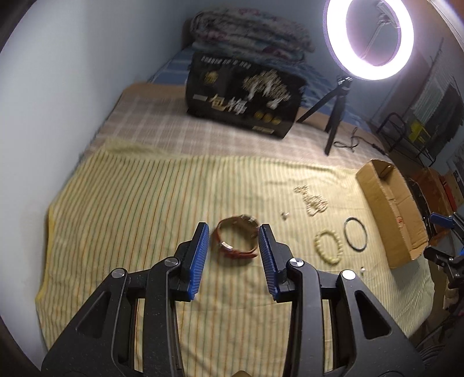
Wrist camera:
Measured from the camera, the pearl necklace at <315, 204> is 29.6 cm away.
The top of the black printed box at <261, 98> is 12.8 cm above the bed.
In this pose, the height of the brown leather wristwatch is 2.0 cm.
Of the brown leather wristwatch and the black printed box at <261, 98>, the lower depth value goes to the brown leather wristwatch.
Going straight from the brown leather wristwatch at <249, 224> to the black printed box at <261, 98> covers 24.6 cm.
